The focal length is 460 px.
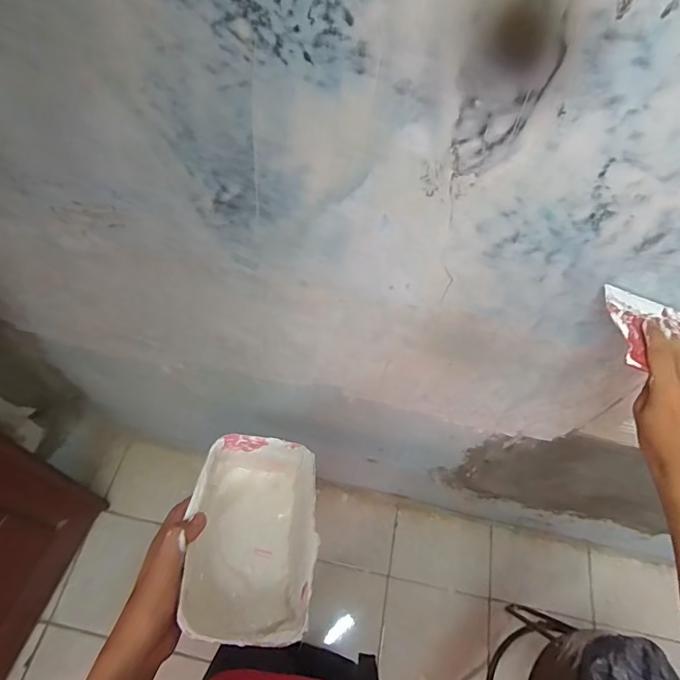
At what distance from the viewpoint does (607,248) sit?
49.2 cm

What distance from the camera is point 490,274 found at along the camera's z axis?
1.844 ft

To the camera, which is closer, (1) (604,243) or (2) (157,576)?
(2) (157,576)

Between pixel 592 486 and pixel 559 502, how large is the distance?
158mm

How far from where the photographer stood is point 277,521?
0.518m

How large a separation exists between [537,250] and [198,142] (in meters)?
0.387

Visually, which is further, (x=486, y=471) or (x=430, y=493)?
(x=430, y=493)

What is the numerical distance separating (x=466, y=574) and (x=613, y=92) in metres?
1.362

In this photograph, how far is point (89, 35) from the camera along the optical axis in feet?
1.383

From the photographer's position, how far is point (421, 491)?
1.298 metres

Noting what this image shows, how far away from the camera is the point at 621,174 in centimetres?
42.1

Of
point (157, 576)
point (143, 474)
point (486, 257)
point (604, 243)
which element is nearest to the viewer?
point (157, 576)

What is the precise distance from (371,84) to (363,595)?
4.436ft

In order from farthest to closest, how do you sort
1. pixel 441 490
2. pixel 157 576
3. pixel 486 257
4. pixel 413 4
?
1. pixel 441 490
2. pixel 486 257
3. pixel 157 576
4. pixel 413 4

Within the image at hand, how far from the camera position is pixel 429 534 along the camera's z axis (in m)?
1.424

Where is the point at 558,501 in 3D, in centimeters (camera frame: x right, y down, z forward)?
(56.0, 41.3, 118.3)

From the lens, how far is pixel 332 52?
38.6 cm

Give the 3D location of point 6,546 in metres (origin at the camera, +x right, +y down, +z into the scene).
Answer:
(-0.747, 0.463, 1.033)

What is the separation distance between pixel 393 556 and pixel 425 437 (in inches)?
22.62

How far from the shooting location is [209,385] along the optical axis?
99.7 cm

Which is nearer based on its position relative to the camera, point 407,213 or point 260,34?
point 260,34

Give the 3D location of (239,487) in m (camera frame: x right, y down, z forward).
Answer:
(-0.114, 0.167, 0.522)

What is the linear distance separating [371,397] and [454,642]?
86.5 centimetres
